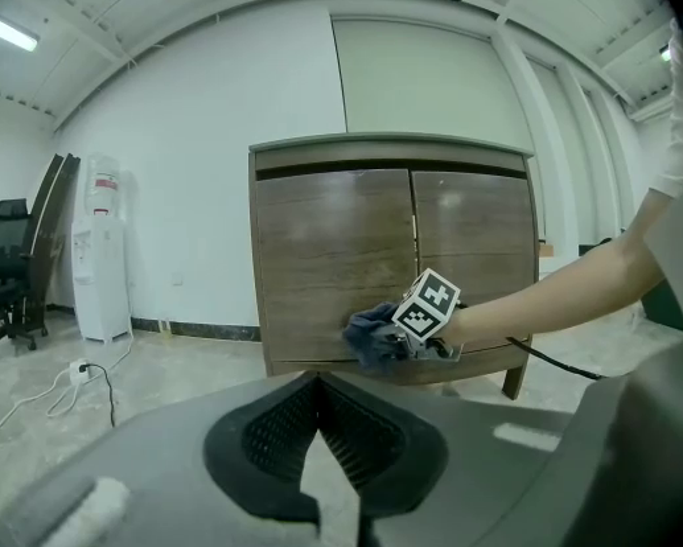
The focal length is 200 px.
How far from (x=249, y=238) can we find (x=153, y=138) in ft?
3.716

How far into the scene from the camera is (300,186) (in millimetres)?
426

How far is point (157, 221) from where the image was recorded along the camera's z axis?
930 mm

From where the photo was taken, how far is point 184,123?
883 mm

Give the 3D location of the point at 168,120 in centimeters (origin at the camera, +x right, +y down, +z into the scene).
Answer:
(-115.8, -109.1, 87.1)

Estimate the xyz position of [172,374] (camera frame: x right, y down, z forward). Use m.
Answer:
(-0.694, 0.429, 0.599)

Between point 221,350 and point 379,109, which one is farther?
point 379,109

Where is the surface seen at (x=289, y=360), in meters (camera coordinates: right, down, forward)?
(-0.124, 0.216, 0.457)

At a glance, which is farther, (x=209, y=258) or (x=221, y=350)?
(x=209, y=258)

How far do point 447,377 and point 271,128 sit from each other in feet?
4.408

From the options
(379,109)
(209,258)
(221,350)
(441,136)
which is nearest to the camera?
(441,136)

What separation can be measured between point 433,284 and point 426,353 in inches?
5.93

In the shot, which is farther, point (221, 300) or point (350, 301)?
point (221, 300)

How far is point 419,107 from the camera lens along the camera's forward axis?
1079mm

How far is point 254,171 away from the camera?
417mm

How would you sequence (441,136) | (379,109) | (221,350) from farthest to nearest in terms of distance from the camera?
(379,109) > (221,350) > (441,136)

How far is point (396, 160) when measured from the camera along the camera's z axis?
42.8 centimetres

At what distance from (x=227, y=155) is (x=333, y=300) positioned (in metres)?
1.074

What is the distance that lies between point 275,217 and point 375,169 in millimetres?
255

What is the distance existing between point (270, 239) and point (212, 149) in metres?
1.005

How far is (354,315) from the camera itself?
44.2 centimetres

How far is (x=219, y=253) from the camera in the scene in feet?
3.170

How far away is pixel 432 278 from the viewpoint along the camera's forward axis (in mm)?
307
